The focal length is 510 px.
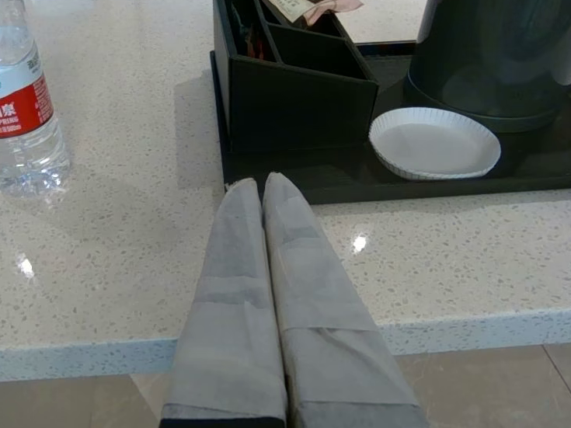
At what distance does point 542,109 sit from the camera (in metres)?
0.476

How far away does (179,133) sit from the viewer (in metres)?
0.464

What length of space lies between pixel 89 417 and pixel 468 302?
105.2 centimetres

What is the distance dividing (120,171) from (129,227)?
0.071 metres

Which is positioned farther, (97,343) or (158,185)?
(158,185)

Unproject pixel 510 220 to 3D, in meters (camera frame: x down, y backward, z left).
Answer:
(0.005, -0.403, -0.165)

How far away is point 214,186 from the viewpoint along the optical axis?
41.0cm

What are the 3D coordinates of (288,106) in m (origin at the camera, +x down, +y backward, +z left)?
(-0.086, -0.410, -0.002)

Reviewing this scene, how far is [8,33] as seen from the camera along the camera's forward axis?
30.7 centimetres

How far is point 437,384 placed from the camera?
4.436 feet

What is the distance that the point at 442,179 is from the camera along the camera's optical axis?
1.349 ft

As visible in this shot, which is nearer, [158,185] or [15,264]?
[15,264]

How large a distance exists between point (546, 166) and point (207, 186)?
11.03 inches

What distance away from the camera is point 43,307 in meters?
0.314

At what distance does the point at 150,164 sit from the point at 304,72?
0.487 feet

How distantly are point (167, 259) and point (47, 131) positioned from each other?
134mm

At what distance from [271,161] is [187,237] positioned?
0.346 feet

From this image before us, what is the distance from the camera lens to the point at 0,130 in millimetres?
338

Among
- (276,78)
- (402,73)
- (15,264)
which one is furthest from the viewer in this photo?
(402,73)

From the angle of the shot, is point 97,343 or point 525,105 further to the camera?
point 525,105

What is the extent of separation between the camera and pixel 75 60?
1.866 feet

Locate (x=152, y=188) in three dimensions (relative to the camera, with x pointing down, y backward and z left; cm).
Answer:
(-2.1, -40.4, 10.8)

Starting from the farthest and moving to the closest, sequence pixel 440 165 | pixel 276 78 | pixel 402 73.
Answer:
pixel 402 73, pixel 440 165, pixel 276 78
